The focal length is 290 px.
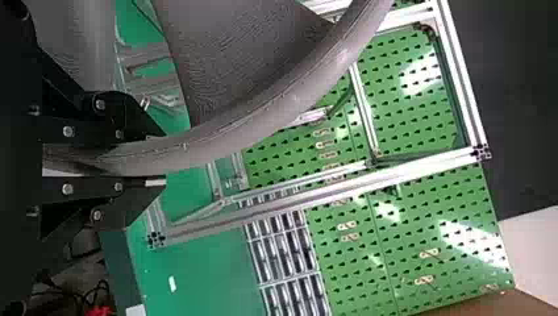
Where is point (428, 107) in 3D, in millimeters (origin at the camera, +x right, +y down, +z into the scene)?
(626, -226, 1196)

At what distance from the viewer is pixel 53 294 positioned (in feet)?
2.454

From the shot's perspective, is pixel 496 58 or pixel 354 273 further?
pixel 496 58

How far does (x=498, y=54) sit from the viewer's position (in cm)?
126.3

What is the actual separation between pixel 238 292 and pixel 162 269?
0.404 meters

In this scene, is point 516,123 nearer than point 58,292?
No

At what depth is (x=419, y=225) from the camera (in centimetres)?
118.2

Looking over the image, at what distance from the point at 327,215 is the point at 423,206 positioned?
40.6 centimetres

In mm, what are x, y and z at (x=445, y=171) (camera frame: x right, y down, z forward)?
(694, 47, 1188)

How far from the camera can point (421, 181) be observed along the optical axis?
1187 mm

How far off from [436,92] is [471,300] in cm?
89.0

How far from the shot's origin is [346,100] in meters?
0.864

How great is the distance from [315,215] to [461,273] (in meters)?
0.661

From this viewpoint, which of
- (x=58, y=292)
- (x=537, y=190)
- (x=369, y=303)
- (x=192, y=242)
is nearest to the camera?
(x=192, y=242)

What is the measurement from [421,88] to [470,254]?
728 millimetres

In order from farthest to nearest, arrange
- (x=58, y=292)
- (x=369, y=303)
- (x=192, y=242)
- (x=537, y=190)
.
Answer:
(x=537, y=190) > (x=369, y=303) > (x=58, y=292) > (x=192, y=242)

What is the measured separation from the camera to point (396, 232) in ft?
3.876

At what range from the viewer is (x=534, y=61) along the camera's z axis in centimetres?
127.0

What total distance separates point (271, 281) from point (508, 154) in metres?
1.171

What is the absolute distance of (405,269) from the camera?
1.177 m

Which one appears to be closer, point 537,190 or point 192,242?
point 192,242

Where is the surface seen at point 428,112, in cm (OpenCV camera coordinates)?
(62.5, -20.3, 119.5)

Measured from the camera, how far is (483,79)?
125.6 cm
